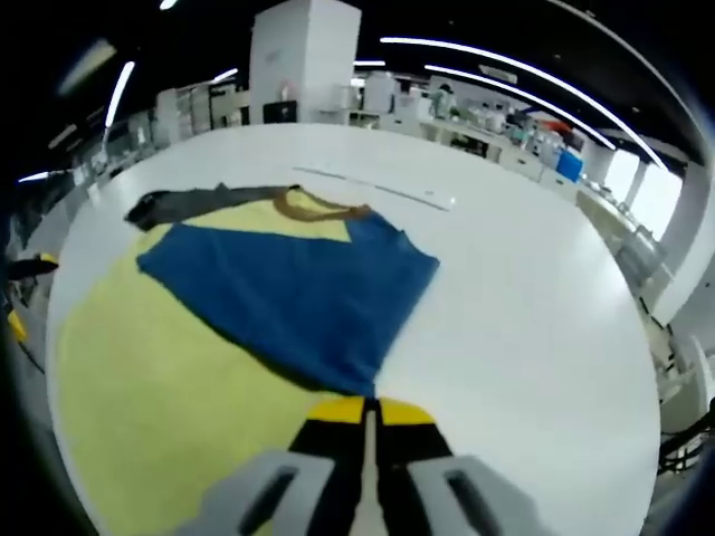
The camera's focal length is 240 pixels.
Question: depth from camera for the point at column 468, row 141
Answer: 3393 mm

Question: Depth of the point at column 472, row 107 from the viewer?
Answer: 3611 mm

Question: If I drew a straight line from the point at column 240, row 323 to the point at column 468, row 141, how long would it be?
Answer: 4634 mm

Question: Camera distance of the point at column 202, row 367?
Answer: 122 mm

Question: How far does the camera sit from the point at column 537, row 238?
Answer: 281 mm

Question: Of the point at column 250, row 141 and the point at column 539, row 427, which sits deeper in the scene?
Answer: the point at column 250, row 141

